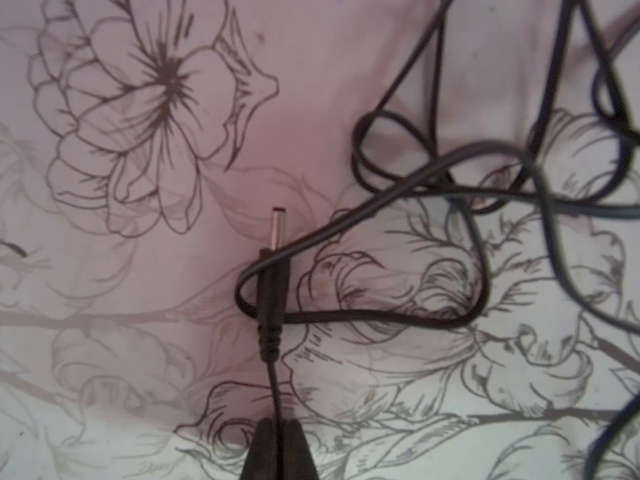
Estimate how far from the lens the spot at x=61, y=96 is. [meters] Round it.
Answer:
Approx. 0.07 meters
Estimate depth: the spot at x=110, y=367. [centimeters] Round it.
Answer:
Approx. 8 centimeters
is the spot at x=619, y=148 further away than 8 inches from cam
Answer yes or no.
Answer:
No
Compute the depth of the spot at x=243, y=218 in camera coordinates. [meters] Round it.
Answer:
Approx. 0.08 meters
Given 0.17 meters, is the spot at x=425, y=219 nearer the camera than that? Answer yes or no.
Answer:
Yes
